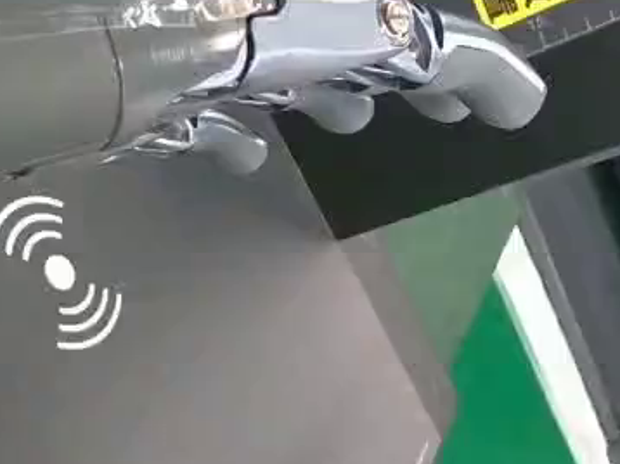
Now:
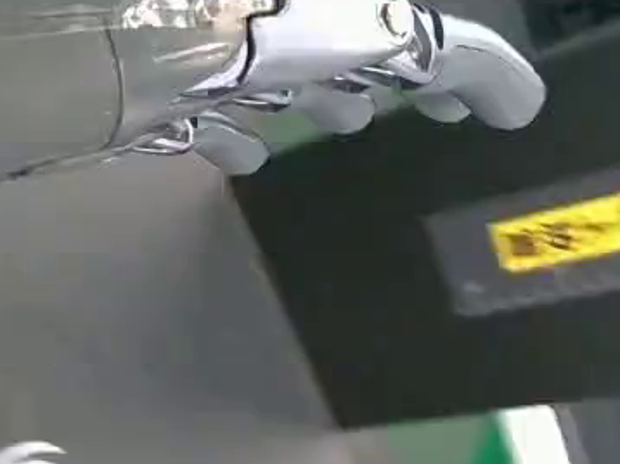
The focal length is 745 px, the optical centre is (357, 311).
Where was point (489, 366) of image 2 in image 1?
[478, 140]
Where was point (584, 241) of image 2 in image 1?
out of view
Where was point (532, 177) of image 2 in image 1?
out of view
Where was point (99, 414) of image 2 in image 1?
[102, 181]
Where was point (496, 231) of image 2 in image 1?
out of view
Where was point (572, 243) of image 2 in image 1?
out of view
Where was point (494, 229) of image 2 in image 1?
out of view
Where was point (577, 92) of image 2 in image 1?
out of view
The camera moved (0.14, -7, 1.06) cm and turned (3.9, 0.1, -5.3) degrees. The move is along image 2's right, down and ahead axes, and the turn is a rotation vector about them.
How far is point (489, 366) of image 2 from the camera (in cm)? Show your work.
Match in image 1: (478, 140)
Lens distortion: small
Without the rotation = (478, 140) rotated by (-3.9, -0.1, 5.3) degrees = (488, 204)
Shift in y = 204 - 366 = -162 px
Pixels from centre = 204 - 311 = -107 px
Depth = (focal length * move down - pixels from centre * move ahead) / shift = (745 * (-7) - (-107) * 1.06) / (-162) = (-5215 - (-113.42)) / (-162) = -5101.58 / (-162) = 31.5 cm
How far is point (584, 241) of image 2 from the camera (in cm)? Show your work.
Match in image 1: out of view, so can't triangulate
Depth by eye ≈ 27.5 cm
